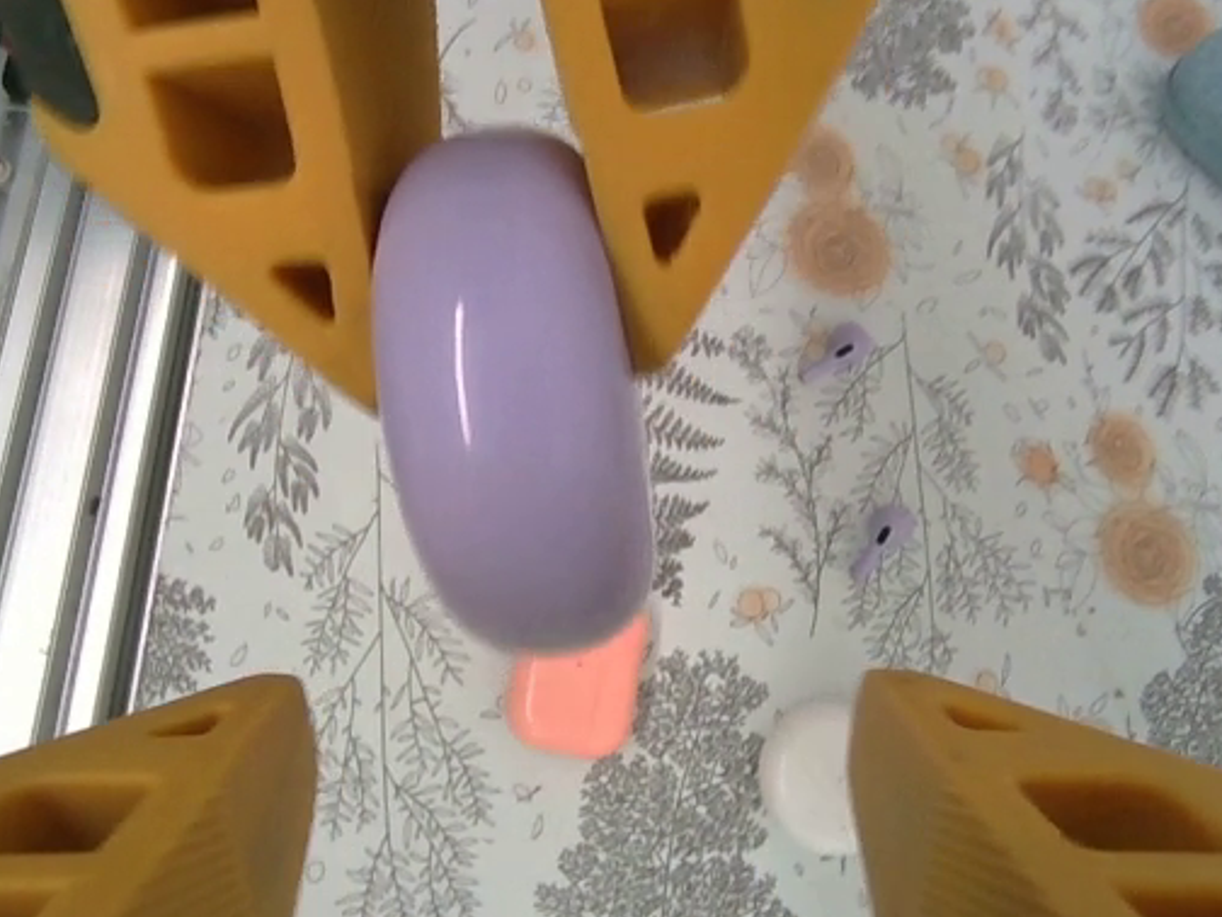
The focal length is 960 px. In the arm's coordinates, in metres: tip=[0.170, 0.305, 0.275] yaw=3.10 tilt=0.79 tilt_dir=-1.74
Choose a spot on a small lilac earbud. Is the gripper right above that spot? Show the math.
Small lilac earbud: at (847, 350)
Going straight down, the gripper lands at: (490, 704)
Gap right in the picture ≈ 0.140 m
Gap up in the picture ≈ 0.134 m
Picture right, in the arm's axes = (cos(yaw), sin(yaw)) = (cos(3.10), sin(3.10)) = (-0.999, 0.042)
Picture up, in the arm's axes = (-sin(yaw), cos(yaw)) = (-0.042, -0.999)
Move = gap right · picture right + gap up · picture up = 0.140 · (-0.999, 0.042) + 0.134 · (-0.042, -0.999) = (-0.145, -0.128) m
Target = tip + move = (0.170, 0.305) + (-0.145, -0.128) = (0.025, 0.177) m
Distance to move = √((-0.145)² + (-0.128)²) = 0.193 m
Lined up (within 0.02 m)? 0.193 ≥ 0.02, so no
